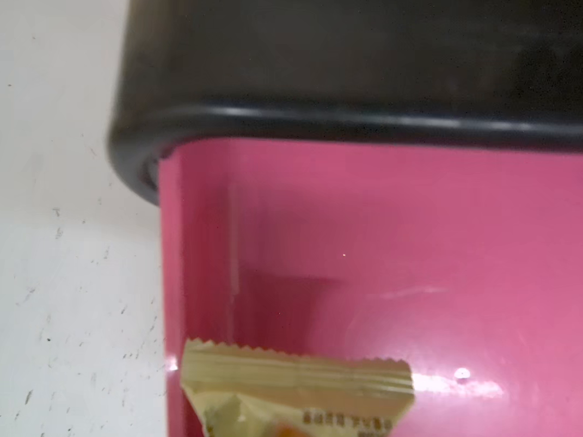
The point at [492, 210] and the open pink top drawer at pixel [534, 295] sit about 3 cm from each other.
Relative to the camera, the open pink top drawer at pixel [534, 295] sits at a depth of 11 cm.
The distance between the lens and the point at [370, 65] is 7 cm.
Comparing how far the point at [80, 104] and the point at [500, 430] are from the camera, the farther is the point at [80, 104].
How much farther the point at [39, 27] is than the point at [492, 210] from the camera: 19 cm.
Looking through the camera, the point at [527, 430] is about 11 cm away.
